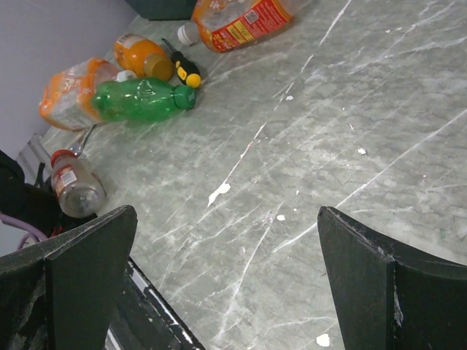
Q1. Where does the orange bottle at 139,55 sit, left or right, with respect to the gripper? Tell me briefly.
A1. Left, judging by the image.

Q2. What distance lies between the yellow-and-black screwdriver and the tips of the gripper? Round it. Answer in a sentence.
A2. It measures 34 cm.

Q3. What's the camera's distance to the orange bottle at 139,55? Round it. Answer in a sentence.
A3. I'd say 49 cm.

